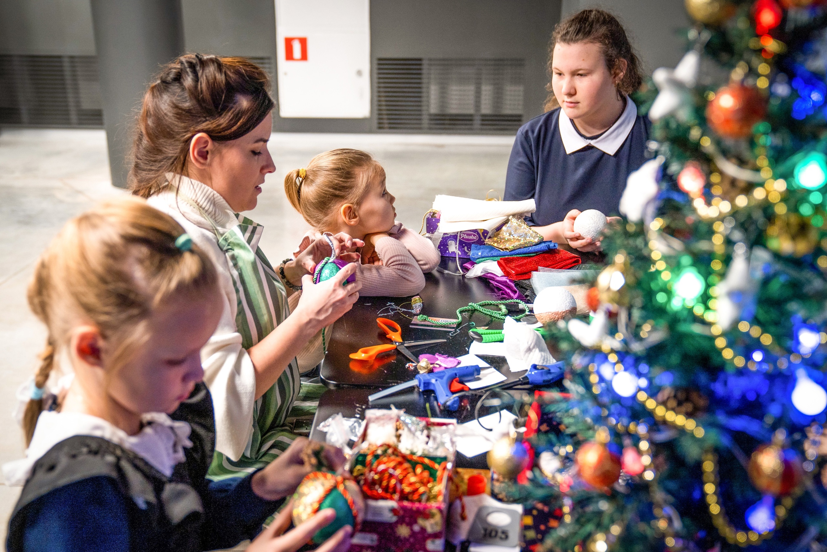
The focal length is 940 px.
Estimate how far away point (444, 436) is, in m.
1.516
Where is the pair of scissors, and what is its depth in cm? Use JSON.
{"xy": [396, 344], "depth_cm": 186.2}
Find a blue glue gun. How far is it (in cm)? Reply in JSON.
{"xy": [435, 385], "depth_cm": 168.5}
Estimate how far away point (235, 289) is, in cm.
177.6
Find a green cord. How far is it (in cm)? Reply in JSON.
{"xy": [481, 310], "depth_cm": 201.6}
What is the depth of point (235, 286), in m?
1.774
